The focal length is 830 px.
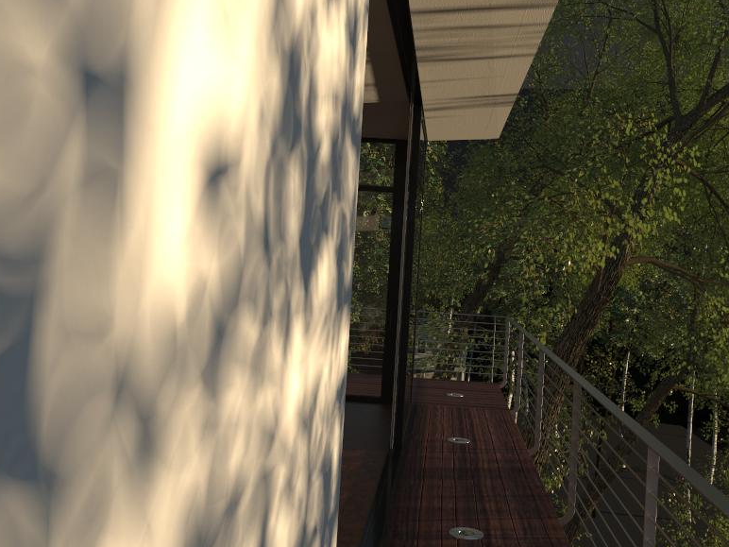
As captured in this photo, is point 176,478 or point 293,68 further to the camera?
point 293,68

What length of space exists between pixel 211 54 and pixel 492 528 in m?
4.29

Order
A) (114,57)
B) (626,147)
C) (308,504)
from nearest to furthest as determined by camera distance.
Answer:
(114,57)
(308,504)
(626,147)

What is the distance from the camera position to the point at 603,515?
42297 mm

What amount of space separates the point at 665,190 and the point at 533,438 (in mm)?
6585

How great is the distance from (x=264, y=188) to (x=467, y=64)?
480cm

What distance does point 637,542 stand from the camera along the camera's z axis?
3736 centimetres

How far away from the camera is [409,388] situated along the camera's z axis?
23.3 feet

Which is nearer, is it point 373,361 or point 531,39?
point 531,39

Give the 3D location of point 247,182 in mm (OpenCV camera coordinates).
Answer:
(-52, -41, 375)

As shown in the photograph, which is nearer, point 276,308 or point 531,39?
point 276,308

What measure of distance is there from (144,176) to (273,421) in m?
0.25

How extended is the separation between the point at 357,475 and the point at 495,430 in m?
1.95

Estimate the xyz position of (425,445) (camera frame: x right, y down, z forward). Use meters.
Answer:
(0.45, 1.26, 6.15)

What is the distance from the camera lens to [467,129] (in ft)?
24.9

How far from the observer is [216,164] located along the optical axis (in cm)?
32

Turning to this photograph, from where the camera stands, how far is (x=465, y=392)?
28.7 ft

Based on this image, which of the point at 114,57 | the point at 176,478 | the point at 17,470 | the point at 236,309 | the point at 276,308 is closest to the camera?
the point at 17,470

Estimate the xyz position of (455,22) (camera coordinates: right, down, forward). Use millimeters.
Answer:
(451, -1241, 4064)

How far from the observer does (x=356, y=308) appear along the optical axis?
7.88 metres

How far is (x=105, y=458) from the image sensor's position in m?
0.23

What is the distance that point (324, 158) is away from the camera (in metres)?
0.60

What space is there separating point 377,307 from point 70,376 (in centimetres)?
766
